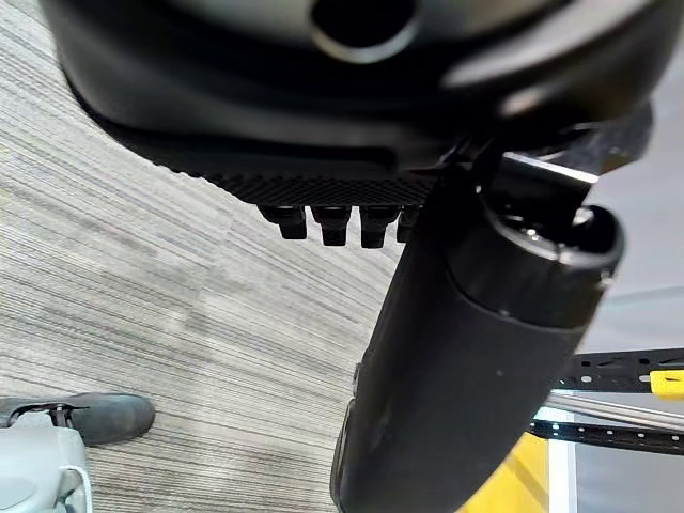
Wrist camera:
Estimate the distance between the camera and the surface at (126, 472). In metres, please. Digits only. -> 0.459
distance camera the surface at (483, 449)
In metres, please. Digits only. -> 0.079
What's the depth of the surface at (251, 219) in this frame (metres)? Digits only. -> 0.657
